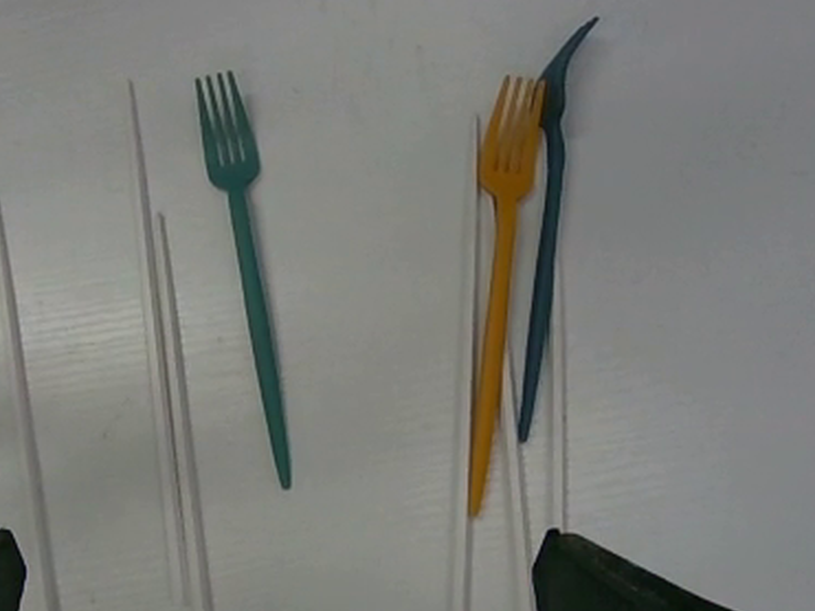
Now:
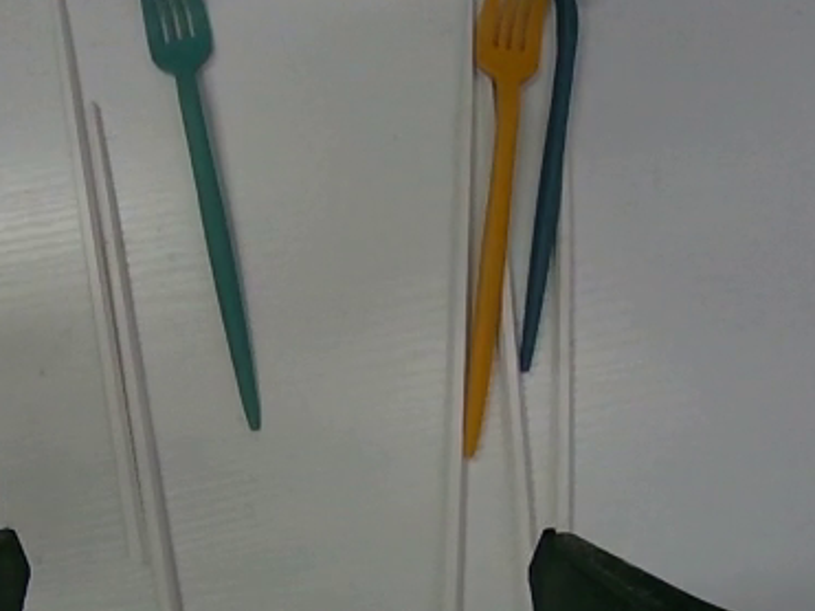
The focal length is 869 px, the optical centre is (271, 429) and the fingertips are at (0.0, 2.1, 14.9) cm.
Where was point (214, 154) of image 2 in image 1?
[258, 256]
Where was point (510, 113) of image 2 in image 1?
[509, 224]
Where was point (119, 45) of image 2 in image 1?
[182, 167]
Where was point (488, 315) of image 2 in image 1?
[490, 393]
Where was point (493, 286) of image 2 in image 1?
[494, 369]
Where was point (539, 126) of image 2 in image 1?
[533, 235]
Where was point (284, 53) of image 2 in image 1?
[319, 175]
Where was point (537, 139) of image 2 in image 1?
[531, 246]
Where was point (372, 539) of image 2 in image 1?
[387, 588]
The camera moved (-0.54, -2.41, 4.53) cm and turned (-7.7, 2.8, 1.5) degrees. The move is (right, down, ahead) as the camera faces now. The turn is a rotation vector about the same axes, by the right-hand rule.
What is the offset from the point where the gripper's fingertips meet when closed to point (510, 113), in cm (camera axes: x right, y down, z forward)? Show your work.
Same point in image 1: (509, 224)
Lens distortion: small
With the camera's turn undone = (509, 224) rotated by (7.7, -2.8, -1.5) degrees = (466, 93)
Disparity in x = 466 − 510 = -44 px
Pixels from centre = 466 − 271 = 195 px
Depth = (focal length × move right − pixels from centre × move ahead) / disparity = (869 × (-0.54) − 195 × 4.53) / (-44) = (-469.26 − 883.35) / (-44) = -1352.61 / (-44) = 30.7 cm
Right of the camera = (x − centre x) × depth / focal length = (510 − 271) × 30.7 / 869 = 8.4 cm
Down from the camera = (y − centre y) × depth / focal length = (113 − 429) × 30.7 / 869 = -11.2 cm
From the fingertips = (right, down, depth) − fingertips = (8.4, -11.2, 30.7) − (0.0, 2.1, 14.9) = (8.4, -13.3, 15.8) cm
Between the fingers? no
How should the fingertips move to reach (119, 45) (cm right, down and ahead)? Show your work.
Same point in image 1: (182, 167)
Lens distortion: small, but the parallax is too slight for a reliable depth
Depth ≈ 31.4 cm
Right of the camera = (x − centre x) × depth / focal length = (119 − 271) × 31.4 / 869 = -5.5 cm
Down from the camera = (y − centre y) × depth / focal length = (45 − 429) × 31.4 / 869 = -13.9 cm
From the fingertips = (right, down, depth) − fingertips = (-5.5, -13.9, 31.4) − (0.0, 2.1, 14.9) = (-5.5, -16.0, 16.5) cm
Between the fingers? no
